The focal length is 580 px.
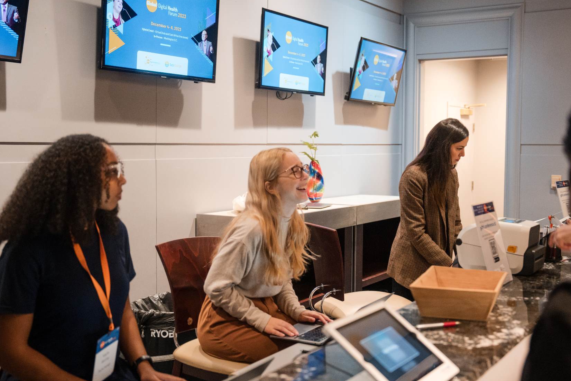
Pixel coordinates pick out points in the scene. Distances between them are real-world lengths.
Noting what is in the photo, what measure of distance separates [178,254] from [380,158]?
11.4ft

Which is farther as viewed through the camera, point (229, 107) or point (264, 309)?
point (229, 107)

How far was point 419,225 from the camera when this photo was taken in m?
2.75

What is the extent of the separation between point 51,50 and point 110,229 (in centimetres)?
145

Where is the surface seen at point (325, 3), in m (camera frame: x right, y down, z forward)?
(0.33, -1.52, 4.71)

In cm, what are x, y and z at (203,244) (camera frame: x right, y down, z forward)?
(-36, 23, 254)

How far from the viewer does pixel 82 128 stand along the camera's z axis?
3.01 meters

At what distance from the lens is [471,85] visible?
7.35 meters

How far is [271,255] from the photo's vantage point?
2.18 m

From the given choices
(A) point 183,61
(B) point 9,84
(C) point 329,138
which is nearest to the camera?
(B) point 9,84

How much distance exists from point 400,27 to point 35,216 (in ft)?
16.3

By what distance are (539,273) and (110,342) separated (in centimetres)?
163

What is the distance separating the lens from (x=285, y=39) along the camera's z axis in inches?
160

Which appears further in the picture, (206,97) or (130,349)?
(206,97)

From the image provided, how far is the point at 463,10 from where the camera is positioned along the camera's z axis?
5.51 metres

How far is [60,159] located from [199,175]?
2.05 m

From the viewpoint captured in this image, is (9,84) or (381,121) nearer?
(9,84)

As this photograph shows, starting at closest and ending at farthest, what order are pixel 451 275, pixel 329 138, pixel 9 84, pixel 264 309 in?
pixel 451 275
pixel 264 309
pixel 9 84
pixel 329 138

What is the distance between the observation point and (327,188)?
4786 millimetres

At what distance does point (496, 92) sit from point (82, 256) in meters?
6.72

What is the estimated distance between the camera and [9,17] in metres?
2.52

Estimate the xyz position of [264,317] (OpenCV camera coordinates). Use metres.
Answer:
(-0.08, 0.46, 2.11)

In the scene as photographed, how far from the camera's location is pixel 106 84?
3112 mm
